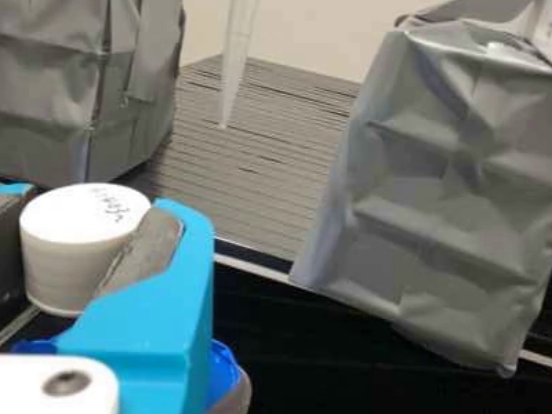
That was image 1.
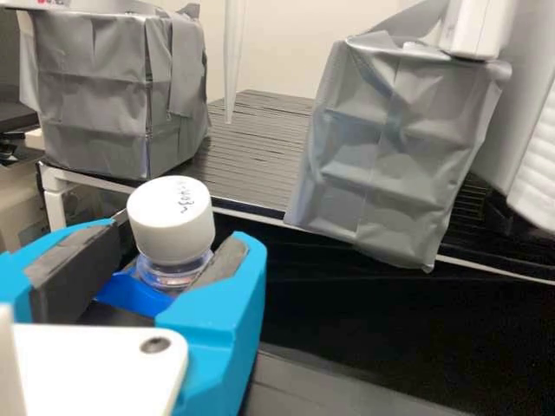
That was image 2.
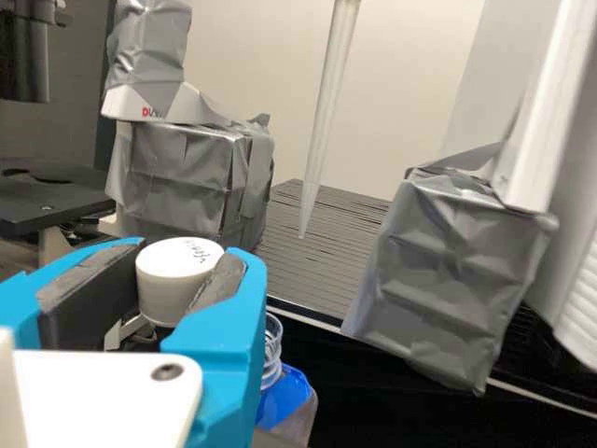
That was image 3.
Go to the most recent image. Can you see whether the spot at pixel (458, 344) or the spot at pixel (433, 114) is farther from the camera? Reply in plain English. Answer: I'd go with the spot at pixel (433, 114).
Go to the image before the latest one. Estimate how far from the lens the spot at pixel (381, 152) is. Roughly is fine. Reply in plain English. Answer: Roughly 21 cm from the viewpoint.
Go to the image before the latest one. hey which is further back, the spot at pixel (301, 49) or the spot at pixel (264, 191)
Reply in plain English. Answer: Looks like the spot at pixel (301, 49).
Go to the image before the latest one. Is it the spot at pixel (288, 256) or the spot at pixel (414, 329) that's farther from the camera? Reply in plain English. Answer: That would be the spot at pixel (288, 256).
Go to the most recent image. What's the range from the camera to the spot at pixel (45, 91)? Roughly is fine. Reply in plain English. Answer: It's about 39 cm away.
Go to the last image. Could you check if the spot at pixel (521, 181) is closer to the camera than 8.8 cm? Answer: no
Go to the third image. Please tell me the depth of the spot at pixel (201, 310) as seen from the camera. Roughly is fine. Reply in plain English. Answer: Close to 9 cm.
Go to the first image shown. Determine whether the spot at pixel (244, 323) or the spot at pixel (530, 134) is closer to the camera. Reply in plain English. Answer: Should be the spot at pixel (530, 134).
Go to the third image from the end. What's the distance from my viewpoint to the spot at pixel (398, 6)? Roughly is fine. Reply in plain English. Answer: It's roughly 72 cm from the lens.
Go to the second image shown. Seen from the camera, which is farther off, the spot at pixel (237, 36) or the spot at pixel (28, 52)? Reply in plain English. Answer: Probably the spot at pixel (28, 52).
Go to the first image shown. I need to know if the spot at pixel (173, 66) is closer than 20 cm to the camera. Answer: no
